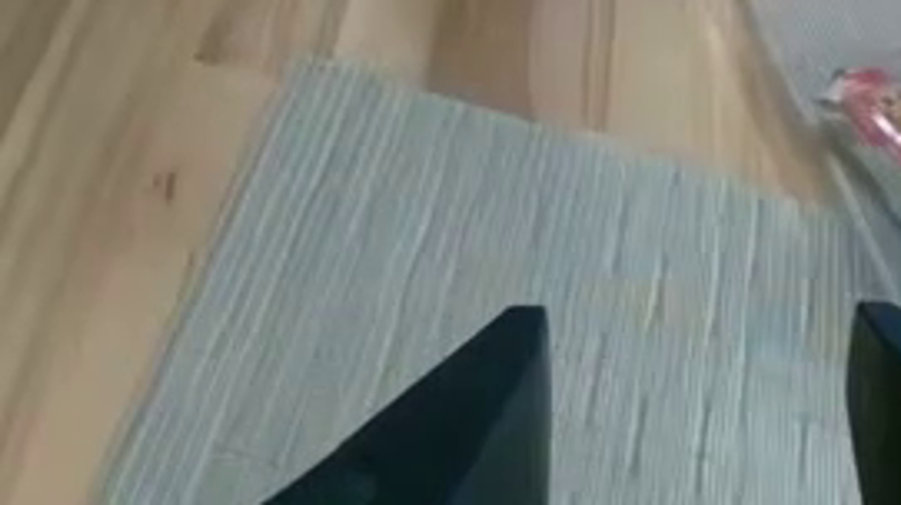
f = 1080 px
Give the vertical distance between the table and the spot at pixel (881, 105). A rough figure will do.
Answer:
2 cm
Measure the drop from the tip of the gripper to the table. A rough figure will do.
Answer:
20 cm
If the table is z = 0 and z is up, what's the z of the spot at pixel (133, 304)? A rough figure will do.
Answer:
0 cm
